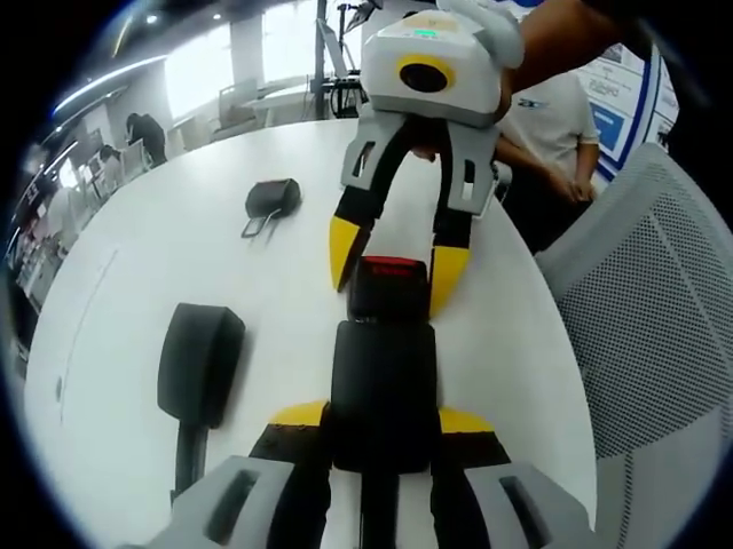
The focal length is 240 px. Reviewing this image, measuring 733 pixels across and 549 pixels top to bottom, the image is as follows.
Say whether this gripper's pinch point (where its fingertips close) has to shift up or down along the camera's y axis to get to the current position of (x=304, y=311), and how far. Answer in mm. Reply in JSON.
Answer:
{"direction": "up", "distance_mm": 43}

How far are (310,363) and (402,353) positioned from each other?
0.206 ft

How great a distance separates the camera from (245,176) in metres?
0.298

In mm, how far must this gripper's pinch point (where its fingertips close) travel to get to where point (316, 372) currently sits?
45

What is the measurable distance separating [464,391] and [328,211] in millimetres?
203

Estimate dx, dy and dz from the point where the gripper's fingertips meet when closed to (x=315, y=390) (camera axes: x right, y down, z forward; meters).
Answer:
(-0.039, 0.000, 0.013)

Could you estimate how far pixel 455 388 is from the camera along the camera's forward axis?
0.131 meters

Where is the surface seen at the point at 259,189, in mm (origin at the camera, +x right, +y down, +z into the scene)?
(-122, -105, 217)

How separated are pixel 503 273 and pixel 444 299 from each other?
0.246 feet

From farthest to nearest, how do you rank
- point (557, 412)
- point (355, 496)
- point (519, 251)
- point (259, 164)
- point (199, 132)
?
point (199, 132) → point (259, 164) → point (519, 251) → point (557, 412) → point (355, 496)

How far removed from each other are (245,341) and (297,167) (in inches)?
10.55

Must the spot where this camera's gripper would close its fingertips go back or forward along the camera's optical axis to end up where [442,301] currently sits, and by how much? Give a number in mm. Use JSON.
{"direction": "forward", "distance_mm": 39}

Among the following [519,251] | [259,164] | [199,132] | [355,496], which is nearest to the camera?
[355,496]

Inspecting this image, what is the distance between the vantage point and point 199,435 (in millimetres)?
99

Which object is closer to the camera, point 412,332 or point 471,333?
point 412,332

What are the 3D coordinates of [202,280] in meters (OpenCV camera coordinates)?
(-0.155, -0.008, 0.175)

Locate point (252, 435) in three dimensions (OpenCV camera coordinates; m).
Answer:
(-0.071, 0.084, 0.108)

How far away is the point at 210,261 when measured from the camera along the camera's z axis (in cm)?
18.9

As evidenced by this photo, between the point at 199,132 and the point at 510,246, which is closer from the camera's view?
the point at 510,246

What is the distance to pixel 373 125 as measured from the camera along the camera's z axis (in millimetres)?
138

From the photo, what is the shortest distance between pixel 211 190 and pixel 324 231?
0.234m

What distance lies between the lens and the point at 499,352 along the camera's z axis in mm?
145

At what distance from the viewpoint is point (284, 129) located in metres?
0.469

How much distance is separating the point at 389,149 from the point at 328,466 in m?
0.182

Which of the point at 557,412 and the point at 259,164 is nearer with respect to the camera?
the point at 557,412

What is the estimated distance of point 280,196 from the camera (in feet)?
0.695

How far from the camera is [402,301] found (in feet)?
0.463
